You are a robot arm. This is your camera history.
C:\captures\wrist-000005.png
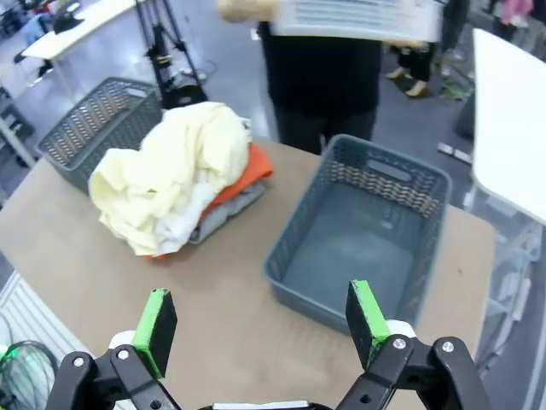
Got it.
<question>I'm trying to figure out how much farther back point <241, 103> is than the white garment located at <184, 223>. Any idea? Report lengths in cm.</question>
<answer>165.2</answer>
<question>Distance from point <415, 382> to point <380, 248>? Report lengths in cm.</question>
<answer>48.4</answer>
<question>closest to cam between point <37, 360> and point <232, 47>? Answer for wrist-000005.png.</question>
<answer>point <37, 360></answer>
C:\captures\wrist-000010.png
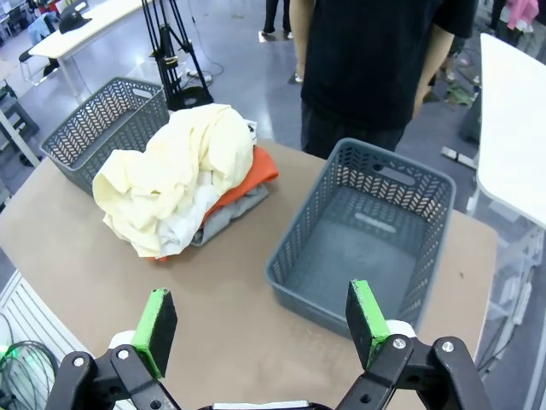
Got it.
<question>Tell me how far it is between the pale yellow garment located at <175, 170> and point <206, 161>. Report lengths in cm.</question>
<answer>5.6</answer>
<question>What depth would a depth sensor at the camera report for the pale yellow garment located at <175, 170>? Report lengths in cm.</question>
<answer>48.0</answer>
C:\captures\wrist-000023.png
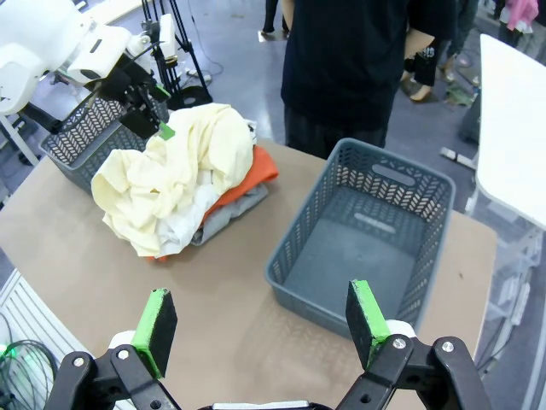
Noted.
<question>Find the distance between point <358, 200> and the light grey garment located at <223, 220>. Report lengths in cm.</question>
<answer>26.9</answer>
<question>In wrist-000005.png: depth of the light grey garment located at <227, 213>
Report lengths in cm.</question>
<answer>58.0</answer>
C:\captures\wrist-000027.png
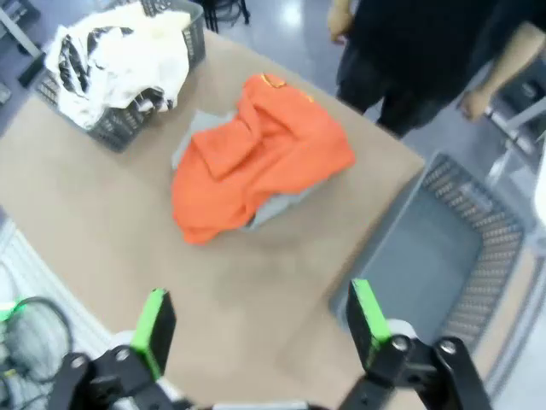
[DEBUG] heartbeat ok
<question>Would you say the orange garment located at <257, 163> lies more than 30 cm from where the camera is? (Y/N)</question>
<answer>Y.</answer>
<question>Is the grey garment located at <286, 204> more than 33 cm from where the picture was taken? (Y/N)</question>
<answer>Y.</answer>
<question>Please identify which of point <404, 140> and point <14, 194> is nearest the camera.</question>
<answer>point <14, 194></answer>
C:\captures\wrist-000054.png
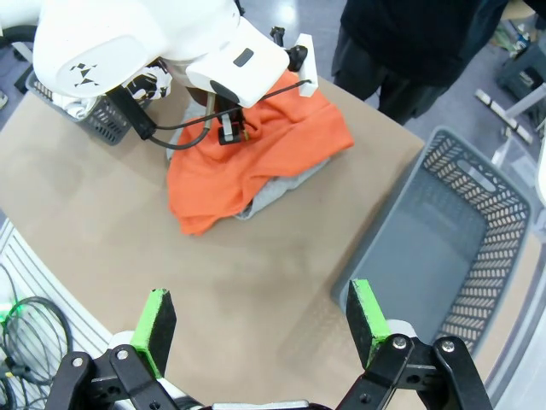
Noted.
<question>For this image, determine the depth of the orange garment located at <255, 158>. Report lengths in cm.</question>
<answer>43.9</answer>
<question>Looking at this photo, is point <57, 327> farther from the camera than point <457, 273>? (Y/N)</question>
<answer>Y.</answer>
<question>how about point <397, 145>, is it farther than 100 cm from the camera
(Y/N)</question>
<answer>N.</answer>
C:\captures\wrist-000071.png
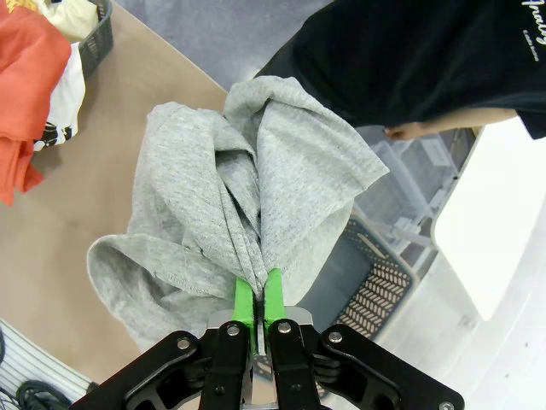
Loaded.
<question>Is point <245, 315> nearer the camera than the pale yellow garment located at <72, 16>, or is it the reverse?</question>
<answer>point <245, 315></answer>
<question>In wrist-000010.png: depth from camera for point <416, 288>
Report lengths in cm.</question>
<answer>44.4</answer>
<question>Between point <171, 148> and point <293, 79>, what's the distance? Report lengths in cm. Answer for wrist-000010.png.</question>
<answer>206.9</answer>
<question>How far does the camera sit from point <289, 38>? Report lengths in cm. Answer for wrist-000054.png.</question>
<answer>158.6</answer>
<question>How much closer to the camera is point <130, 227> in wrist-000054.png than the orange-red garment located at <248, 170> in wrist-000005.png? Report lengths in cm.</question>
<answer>7.6</answer>
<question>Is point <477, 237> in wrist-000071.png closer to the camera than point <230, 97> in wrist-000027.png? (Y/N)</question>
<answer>N.</answer>
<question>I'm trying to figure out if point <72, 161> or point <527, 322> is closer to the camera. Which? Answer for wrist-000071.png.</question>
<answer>point <72, 161></answer>
